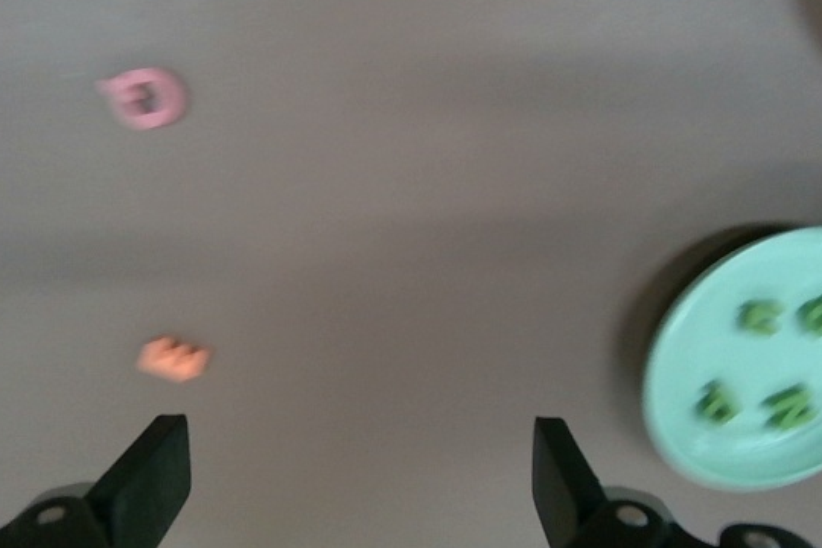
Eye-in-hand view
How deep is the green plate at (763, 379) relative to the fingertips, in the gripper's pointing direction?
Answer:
26.0 cm
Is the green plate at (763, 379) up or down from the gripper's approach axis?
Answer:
down
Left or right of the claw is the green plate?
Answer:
right
